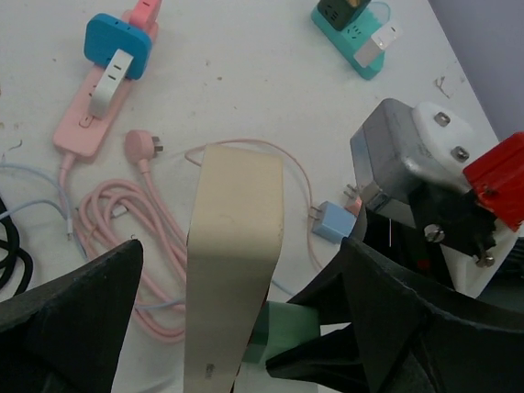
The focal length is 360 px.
[request] Is rightward gripper motion going to take it toward the pink power strip located at 79,135?
[reply] No
[request] Looking at this shot, are the fingertips on the right side of the white plug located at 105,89?
[reply] Yes
[request] Straight-line check: does the beige socket strip located at 234,241 lie more than 8 cm from the fingertips?
[reply] No
[request] Does the pink power strip located at 79,135 lie closer to the camera than the beige socket strip located at 234,241, or farther from it?
[reply] Farther
[request] For the beige socket strip located at 234,241 to reach the white plug, which depth direction relative to the camera is needed: farther or closer?
[reply] Farther
[request] Which vertical direction in the frame gets the pink power strip located at 79,135 over to the beige socket strip located at 234,241?
[reply] Down
